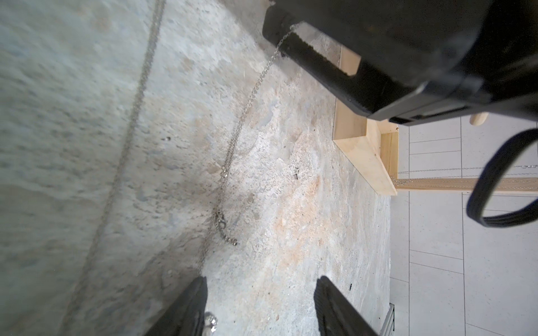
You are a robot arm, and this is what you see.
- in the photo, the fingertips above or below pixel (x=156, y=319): above
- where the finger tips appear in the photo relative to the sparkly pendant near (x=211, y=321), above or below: above
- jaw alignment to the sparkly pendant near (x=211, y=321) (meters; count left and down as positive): +0.027, +0.023
